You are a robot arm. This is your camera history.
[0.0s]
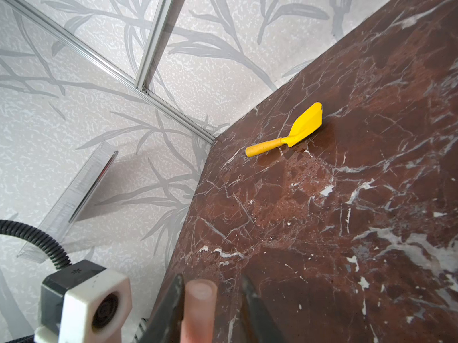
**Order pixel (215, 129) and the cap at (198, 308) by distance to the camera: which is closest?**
The cap at (198, 308).

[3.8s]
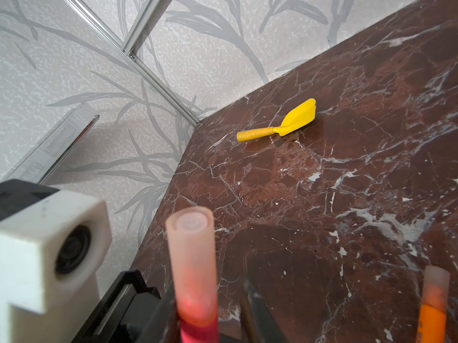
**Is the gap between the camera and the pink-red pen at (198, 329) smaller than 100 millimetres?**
Yes.

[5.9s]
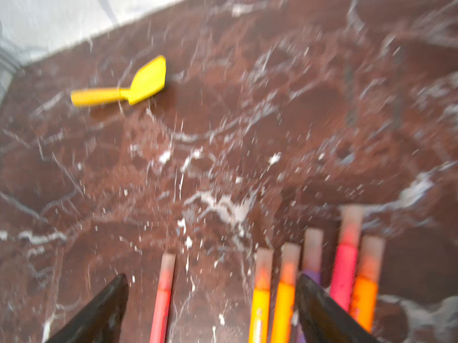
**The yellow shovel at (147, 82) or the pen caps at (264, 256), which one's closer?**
The pen caps.

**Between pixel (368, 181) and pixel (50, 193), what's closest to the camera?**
Pixel (368, 181).

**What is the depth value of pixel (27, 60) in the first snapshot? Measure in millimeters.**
Approximately 597 millimetres.

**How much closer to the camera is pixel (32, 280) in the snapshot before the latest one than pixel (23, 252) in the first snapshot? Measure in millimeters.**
367 millimetres.

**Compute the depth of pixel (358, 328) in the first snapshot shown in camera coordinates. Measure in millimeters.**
Approximately 210 millimetres.

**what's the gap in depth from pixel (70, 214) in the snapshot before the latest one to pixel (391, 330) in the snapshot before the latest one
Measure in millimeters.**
Approximately 142 millimetres.

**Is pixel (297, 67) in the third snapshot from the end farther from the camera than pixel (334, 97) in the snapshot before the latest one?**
Yes.

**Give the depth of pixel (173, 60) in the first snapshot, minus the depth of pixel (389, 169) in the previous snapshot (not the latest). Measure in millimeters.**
383 millimetres.

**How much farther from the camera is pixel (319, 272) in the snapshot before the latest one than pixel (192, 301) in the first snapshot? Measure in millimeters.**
185 millimetres.

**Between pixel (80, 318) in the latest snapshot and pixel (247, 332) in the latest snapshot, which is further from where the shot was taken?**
Pixel (247, 332) in the latest snapshot.

